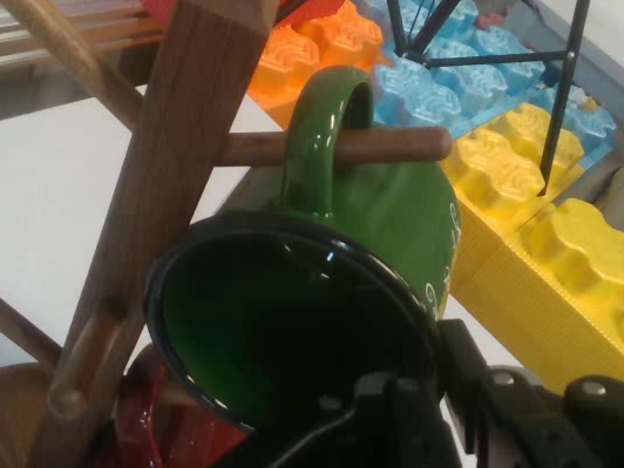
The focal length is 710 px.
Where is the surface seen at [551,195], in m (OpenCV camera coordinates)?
(0.334, -0.054, 0.996)

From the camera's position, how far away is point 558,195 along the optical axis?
1.008 m

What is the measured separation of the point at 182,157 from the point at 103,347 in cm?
8.3

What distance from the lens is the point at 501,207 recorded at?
0.916m

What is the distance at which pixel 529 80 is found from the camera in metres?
1.193

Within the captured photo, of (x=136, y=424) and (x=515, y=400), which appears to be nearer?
(x=515, y=400)

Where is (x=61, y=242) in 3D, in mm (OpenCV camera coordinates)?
(-172, 6, 491)

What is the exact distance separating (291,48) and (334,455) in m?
0.813

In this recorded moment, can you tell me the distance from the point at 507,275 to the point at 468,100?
11.36 inches

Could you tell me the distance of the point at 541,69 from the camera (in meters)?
1.229

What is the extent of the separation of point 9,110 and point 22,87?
0.025 metres

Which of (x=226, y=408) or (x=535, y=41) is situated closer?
(x=226, y=408)

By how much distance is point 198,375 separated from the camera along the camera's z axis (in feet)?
0.676

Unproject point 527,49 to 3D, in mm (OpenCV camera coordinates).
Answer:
(380, -326, 1267)

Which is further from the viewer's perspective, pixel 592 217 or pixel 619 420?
pixel 592 217

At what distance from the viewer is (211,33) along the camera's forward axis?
0.562 ft

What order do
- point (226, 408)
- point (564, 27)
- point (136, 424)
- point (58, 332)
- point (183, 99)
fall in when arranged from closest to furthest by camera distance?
point (183, 99)
point (226, 408)
point (136, 424)
point (58, 332)
point (564, 27)

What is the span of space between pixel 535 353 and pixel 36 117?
676 millimetres

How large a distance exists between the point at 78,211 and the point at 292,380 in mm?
344

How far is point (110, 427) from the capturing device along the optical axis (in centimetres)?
31.7

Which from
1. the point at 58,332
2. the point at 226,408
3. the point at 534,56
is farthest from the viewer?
the point at 534,56

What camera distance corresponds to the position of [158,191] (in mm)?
206

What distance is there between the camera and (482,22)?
125.6 centimetres
